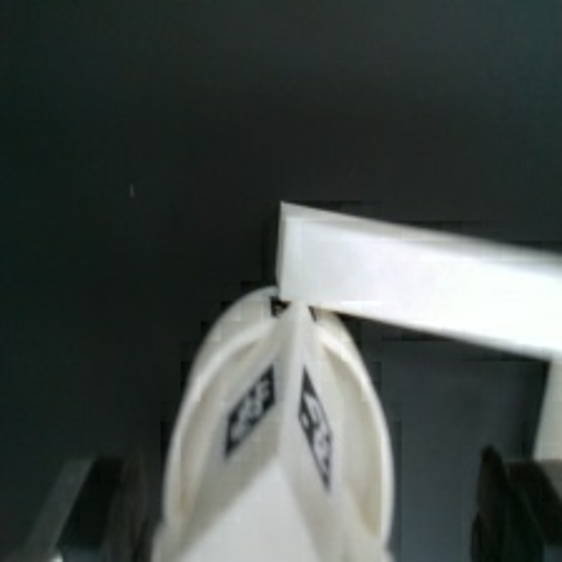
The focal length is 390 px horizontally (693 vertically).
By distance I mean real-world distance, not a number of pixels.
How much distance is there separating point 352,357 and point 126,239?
108 millimetres

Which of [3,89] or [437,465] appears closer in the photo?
[3,89]

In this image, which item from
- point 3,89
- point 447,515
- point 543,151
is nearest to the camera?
point 3,89

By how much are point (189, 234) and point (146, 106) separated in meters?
0.037

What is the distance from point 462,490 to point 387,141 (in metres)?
0.116

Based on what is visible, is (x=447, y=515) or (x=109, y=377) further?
(x=447, y=515)

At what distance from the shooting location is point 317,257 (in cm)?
16.2

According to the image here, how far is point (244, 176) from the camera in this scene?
0.186 metres

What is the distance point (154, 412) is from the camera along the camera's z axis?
19.6cm

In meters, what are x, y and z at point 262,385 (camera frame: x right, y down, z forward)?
(-0.008, 0.021, 0.136)

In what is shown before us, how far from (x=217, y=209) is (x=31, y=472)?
117 mm

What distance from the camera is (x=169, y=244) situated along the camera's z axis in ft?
0.612

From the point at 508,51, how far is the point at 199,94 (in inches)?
5.75

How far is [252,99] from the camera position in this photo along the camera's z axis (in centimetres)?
18.2

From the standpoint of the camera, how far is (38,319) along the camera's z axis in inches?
7.32

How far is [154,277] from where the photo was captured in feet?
0.617

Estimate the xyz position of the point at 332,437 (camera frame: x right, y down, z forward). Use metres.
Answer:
(0.017, 0.033, 0.142)

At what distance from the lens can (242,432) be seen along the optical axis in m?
0.127

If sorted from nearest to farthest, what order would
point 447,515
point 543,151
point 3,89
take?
point 3,89 < point 543,151 < point 447,515

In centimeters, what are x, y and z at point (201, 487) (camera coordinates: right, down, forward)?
(-2.6, 3.7, 12.5)

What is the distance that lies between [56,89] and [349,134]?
0.132 m

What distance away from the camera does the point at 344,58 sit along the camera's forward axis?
18.4 cm

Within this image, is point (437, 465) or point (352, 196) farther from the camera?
point (437, 465)
